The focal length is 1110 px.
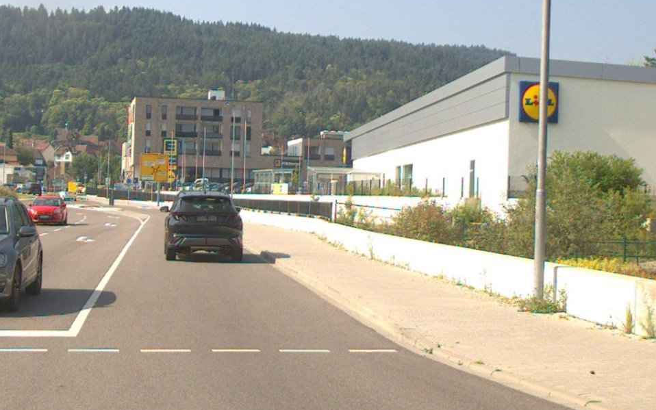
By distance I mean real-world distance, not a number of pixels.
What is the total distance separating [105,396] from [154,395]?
37 centimetres

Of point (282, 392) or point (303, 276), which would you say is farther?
point (303, 276)

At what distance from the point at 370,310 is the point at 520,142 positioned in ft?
141

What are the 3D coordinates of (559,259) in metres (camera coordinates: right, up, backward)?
(3.44, -0.78, -16.87)

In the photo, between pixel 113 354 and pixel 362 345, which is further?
pixel 362 345

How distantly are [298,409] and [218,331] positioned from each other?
4.67 m

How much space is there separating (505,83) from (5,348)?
47.9m

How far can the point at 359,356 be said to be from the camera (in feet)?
35.1

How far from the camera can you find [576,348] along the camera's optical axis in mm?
11209

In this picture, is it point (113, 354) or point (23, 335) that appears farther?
point (23, 335)

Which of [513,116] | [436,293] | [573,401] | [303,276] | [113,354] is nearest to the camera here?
[573,401]

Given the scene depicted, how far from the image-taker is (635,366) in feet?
33.1

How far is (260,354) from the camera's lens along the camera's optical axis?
1064 centimetres

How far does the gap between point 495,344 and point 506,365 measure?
134 cm

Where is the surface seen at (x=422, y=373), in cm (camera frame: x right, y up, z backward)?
(82, -139, -972)

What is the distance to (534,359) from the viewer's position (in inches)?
413

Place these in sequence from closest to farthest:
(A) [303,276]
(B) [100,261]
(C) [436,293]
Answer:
(C) [436,293], (A) [303,276], (B) [100,261]

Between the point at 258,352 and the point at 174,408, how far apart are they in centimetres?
292

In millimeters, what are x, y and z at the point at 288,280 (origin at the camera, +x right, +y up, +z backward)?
(-737, -1335, -20493)

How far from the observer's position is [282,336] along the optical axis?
12118 mm

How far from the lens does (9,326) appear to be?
12546 millimetres

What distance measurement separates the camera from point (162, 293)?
56.8ft

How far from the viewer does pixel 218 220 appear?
2559cm
